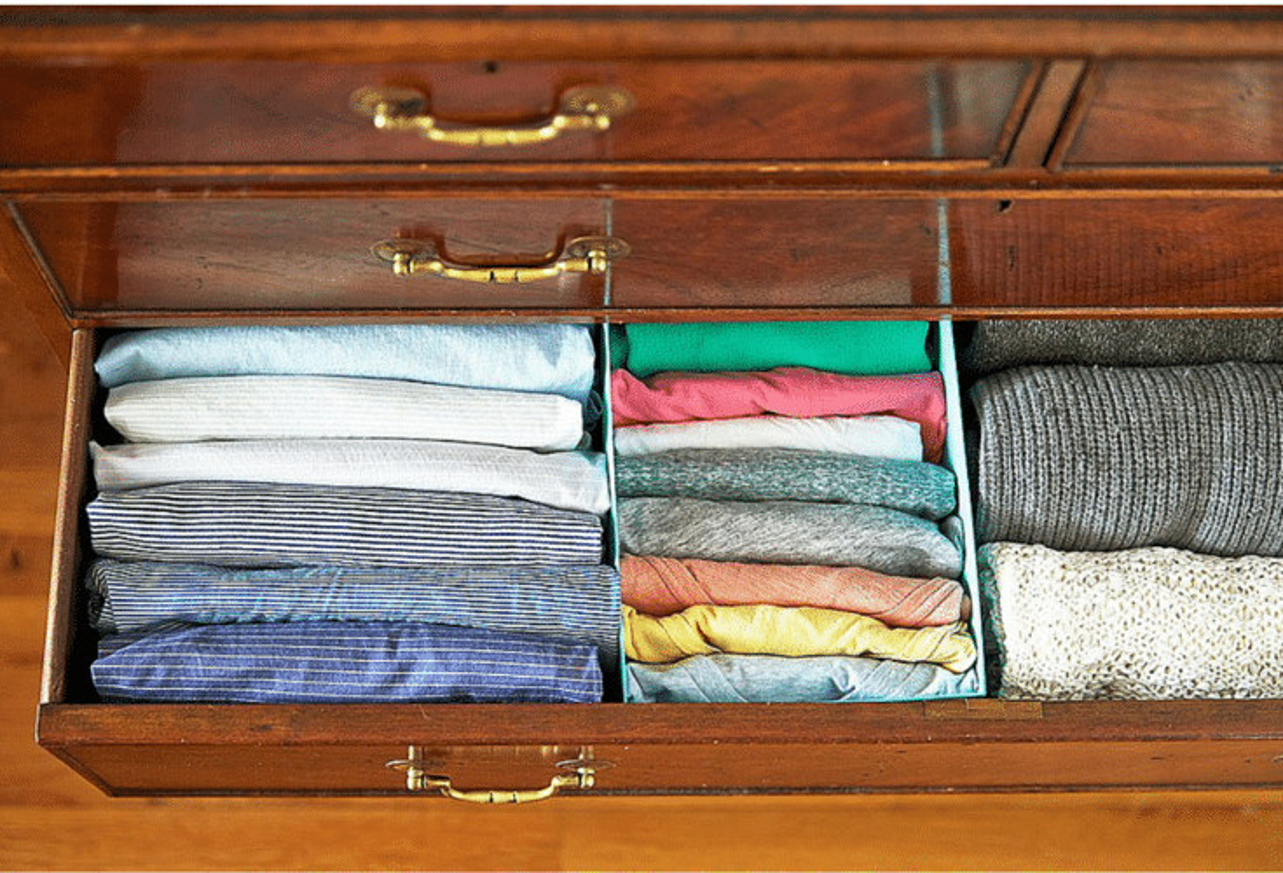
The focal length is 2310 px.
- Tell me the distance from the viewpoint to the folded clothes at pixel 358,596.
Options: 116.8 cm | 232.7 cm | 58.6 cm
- 116.8 cm
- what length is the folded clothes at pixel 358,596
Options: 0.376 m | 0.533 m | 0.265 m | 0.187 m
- 0.265 m
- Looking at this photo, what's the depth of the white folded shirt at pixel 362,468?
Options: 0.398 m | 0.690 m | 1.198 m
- 1.198 m
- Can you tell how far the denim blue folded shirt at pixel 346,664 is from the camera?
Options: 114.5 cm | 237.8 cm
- 114.5 cm
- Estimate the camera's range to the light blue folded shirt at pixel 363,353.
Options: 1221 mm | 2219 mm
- 1221 mm
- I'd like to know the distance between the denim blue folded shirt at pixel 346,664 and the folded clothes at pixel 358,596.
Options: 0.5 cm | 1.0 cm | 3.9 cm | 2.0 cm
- 3.9 cm
